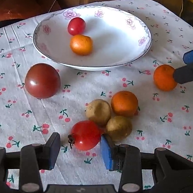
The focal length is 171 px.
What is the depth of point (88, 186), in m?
0.061
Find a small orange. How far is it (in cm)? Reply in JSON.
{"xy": [81, 45], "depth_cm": 23.1}
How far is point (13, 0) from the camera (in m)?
0.321
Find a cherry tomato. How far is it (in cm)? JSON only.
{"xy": [76, 26], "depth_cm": 26.7}
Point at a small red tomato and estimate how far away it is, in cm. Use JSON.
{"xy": [85, 135], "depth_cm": 14.7}
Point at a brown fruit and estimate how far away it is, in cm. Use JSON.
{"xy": [118, 128], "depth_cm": 16.0}
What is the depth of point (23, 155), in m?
0.087
